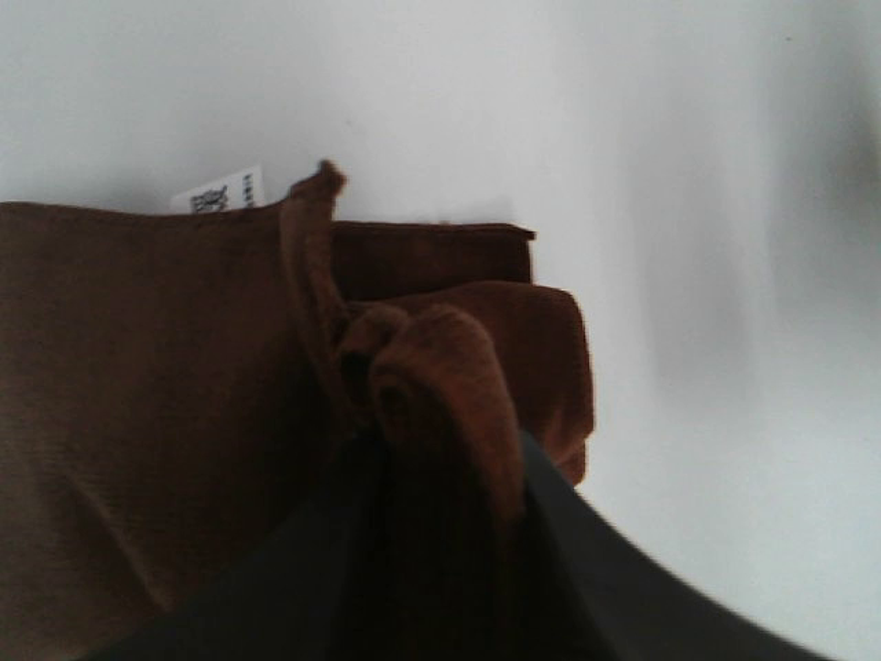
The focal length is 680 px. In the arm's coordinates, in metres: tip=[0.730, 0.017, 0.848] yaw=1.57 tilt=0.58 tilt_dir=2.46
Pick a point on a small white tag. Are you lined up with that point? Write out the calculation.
Small white tag: pixel (237, 192)
Going straight down, the gripper lands at: (295, 415)
Offset right in the image ~ -0.021 m
Offset up in the image ~ 0.075 m
Image right, in the arm's axes = (cos(yaw), sin(yaw)) = (cos(1.57), sin(1.57)) = (0.001, 1.000)
Image up, in the arm's axes = (-sin(yaw), cos(yaw)) = (-1.000, 0.001)
Move = offset right * image right + offset up * image up = -0.021 * (0.001, 1.000) + 0.075 * (-1.000, 0.001) = (-0.075, -0.021) m
New position = tip + move = (0.730, 0.017) + (-0.075, -0.021) = (0.655, -0.004) m
Length of the move = sqrt((-0.075)**2 + (-0.021)**2) = 0.078 m
Lined up (within 0.02 m)? 0.078 >= 0.02, so no
